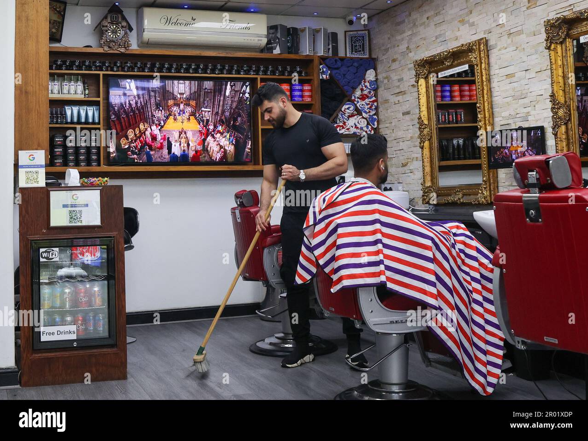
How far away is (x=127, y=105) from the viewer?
499 cm

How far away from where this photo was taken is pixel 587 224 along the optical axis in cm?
171

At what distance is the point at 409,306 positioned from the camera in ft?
8.01

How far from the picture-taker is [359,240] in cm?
242

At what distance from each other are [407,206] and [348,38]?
6.21 ft

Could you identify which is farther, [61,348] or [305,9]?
[305,9]

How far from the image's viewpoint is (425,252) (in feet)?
7.85

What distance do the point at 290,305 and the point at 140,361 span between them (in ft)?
3.35

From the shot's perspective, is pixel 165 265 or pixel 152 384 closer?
pixel 152 384

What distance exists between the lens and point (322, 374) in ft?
10.9

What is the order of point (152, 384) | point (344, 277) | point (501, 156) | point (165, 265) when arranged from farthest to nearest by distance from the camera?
point (165, 265)
point (501, 156)
point (152, 384)
point (344, 277)

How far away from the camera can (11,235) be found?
3.23 meters

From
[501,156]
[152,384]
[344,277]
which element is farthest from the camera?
[501,156]

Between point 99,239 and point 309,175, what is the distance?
4.02 feet

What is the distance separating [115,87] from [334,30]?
6.87 feet

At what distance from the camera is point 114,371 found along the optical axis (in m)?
3.35

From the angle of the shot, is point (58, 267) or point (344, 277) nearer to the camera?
point (344, 277)

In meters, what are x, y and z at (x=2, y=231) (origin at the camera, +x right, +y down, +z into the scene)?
(-1.53, 0.06, 3.20)

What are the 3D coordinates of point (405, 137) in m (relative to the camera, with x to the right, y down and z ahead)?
(0.96, -0.71, 5.26)

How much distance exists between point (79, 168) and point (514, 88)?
3.28 m

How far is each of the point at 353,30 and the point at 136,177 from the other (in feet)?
7.86

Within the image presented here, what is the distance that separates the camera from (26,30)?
11.0ft

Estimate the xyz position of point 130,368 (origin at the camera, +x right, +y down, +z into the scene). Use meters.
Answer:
(-0.96, 0.87, 3.59)
